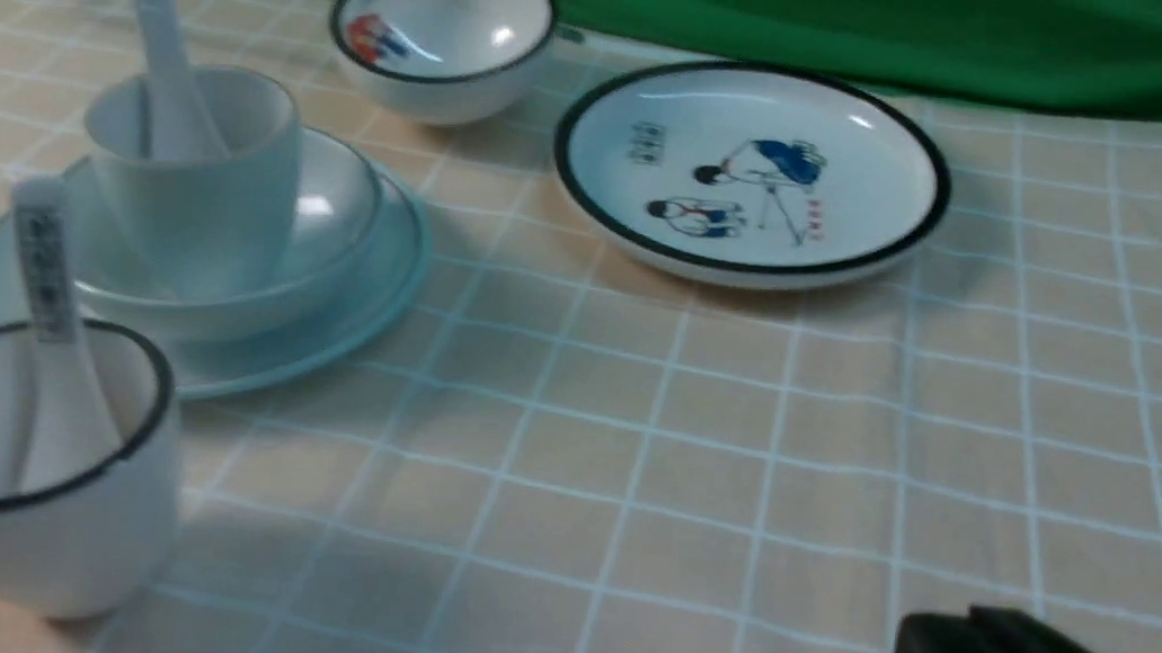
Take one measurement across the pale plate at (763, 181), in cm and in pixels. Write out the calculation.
Physical size ≈ 18.6 cm
Edges: (556, 152), (947, 201)
Apparent size = √((947 − 556)² + (201 − 152)²) = 394 px
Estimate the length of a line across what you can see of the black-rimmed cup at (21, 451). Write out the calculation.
Physical size ≈ 8.4 cm
Edges: (18, 323), (25, 607)
Apparent size = √((25 − 18)² + (607 − 323)²) = 284 px
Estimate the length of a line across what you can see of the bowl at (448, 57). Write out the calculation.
Physical size ≈ 10.0 cm
Edges: (340, 63), (549, 63)
Apparent size = 549 − 340 = 209 px
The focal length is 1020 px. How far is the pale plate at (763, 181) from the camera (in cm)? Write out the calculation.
Distance from the camera = focal length × physical size / apparent size = 1020 × 18.6 / 394 = 48.2 cm
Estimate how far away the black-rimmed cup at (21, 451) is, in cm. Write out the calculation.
Distance from the camera = focal length × physical size / apparent size = 1020 × 8.4 / 284 = 30.2 cm
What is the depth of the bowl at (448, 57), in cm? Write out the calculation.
Distance from the camera = focal length × physical size / apparent size = 1020 × 10.0 / 209 = 48.8 cm
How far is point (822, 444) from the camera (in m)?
0.40
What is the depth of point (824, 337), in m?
0.44
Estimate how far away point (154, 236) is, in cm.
37.3
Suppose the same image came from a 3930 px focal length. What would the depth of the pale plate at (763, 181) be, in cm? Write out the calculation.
Distance from the camera = focal length × physical size / apparent size = 3930 × 18.6 / 394 = 185.5 cm
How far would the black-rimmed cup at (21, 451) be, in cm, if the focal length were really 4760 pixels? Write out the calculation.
Distance from the camera = focal length × physical size / apparent size = 4760 × 8.4 / 284 = 140.8 cm
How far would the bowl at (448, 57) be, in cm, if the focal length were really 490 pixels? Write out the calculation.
Distance from the camera = focal length × physical size / apparent size = 490 × 10.0 / 209 = 23.4 cm
